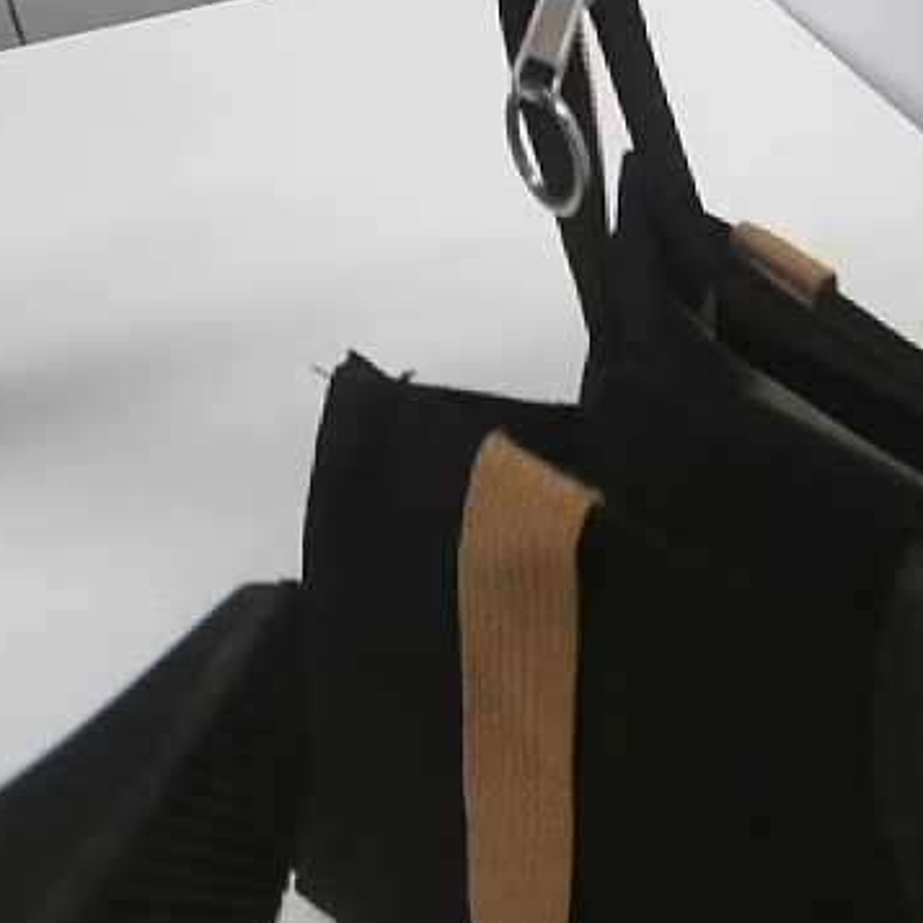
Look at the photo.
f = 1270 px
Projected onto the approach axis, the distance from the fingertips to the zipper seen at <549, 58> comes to 141 mm.
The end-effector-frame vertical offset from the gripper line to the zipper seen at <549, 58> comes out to 37 mm up.
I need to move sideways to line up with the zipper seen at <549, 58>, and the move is 6 mm left.
